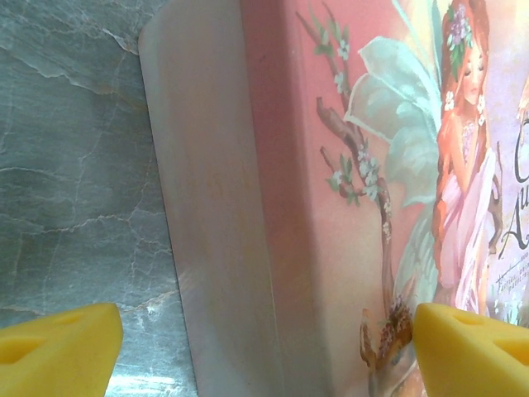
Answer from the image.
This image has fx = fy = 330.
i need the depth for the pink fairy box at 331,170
64 millimeters
